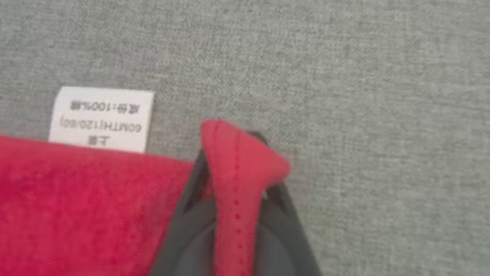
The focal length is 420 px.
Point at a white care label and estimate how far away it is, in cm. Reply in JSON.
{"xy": [103, 118], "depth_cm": 11.0}
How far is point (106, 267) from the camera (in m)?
0.091
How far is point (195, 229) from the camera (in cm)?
7.5
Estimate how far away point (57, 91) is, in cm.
11.3
